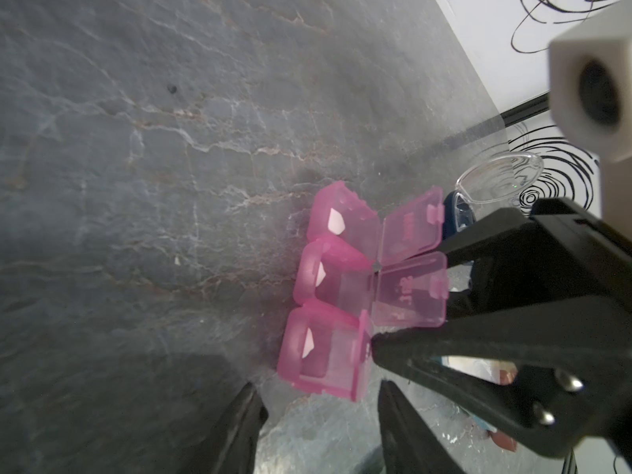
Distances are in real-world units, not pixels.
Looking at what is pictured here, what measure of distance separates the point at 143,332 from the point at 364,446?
12.5cm

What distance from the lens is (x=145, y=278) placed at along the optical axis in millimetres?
86

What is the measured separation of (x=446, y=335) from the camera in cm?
9.7

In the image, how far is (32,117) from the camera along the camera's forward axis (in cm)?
7.4

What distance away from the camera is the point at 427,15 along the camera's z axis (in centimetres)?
36.7

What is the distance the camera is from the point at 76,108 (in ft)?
0.267

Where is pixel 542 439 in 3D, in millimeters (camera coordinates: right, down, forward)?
(86, 72, 99)

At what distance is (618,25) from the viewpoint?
6.2 cm

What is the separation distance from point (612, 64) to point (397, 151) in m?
0.169

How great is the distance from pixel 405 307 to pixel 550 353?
0.046m

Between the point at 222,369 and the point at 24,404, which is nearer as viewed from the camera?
the point at 24,404

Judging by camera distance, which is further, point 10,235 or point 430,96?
point 430,96

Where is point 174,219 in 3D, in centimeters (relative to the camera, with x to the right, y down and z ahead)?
(-5.0, -0.6, 9.5)

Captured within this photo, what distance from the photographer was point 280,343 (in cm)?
11.6

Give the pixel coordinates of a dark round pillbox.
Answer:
(459, 213)

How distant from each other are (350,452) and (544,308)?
0.357ft

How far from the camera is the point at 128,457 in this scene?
7.5 cm
